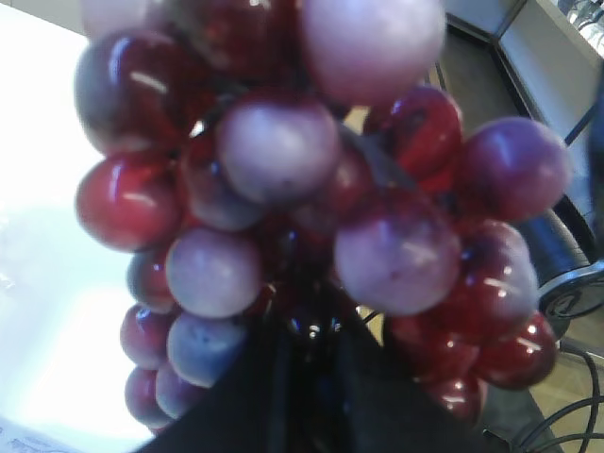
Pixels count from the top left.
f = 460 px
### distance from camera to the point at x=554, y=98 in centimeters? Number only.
217.9

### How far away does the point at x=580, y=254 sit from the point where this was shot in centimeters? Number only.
34.2

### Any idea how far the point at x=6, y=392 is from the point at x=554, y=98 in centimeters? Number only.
240.9

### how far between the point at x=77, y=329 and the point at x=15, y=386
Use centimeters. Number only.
5.2

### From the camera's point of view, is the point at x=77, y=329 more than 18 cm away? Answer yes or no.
yes

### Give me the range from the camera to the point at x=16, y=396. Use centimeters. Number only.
29.5

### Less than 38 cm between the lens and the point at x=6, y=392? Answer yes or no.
yes

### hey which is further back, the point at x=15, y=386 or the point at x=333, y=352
point at x=15, y=386

